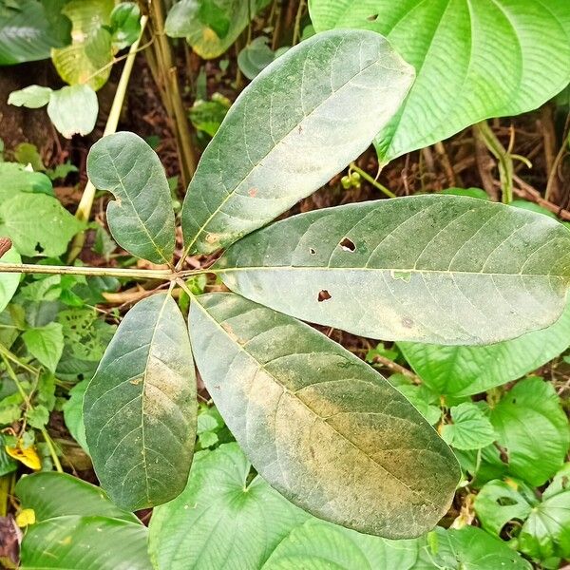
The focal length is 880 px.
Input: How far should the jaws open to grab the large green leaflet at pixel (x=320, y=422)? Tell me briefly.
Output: The large green leaflet at pixel (x=320, y=422): about 6.3 cm.
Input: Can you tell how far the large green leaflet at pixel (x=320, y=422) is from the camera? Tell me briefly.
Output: It's 36.2 cm away.
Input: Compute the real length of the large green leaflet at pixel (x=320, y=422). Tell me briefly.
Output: Roughly 13.2 cm at its longest.
